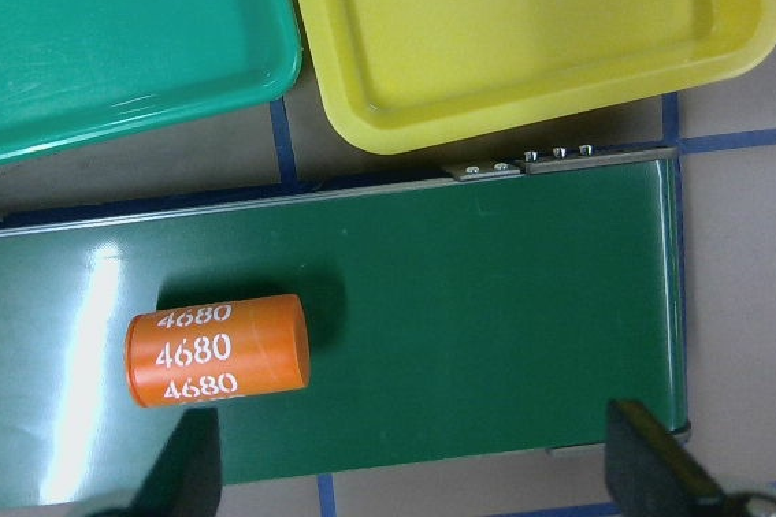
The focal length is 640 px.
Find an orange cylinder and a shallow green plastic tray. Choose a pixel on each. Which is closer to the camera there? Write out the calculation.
Orange cylinder: pixel (214, 352), depth: about 30.2 cm
Shallow green plastic tray: pixel (104, 0), depth: about 37.1 cm
Compare the depths: 30.2 < 37.1
Closer: orange cylinder
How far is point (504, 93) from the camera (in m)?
0.372
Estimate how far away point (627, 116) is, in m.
0.387
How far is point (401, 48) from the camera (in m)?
0.378
